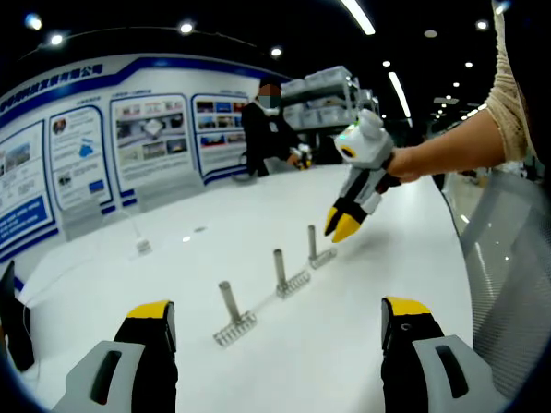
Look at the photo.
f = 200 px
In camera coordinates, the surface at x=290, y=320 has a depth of 0.192 m.
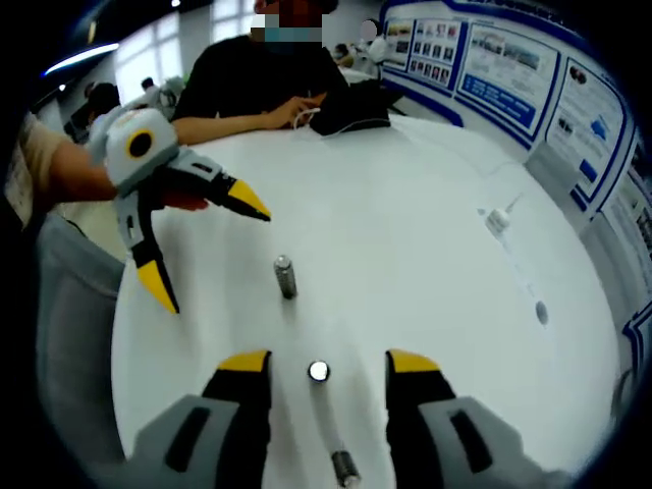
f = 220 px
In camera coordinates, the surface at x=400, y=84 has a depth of 2.581 m.
